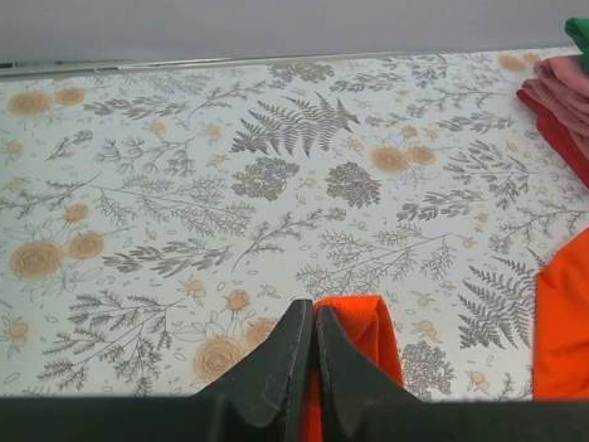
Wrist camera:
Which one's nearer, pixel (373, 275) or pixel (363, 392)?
pixel (363, 392)
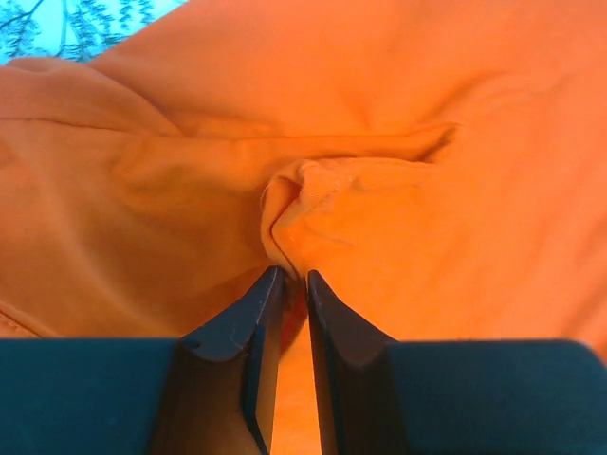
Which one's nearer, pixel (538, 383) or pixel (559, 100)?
pixel (538, 383)
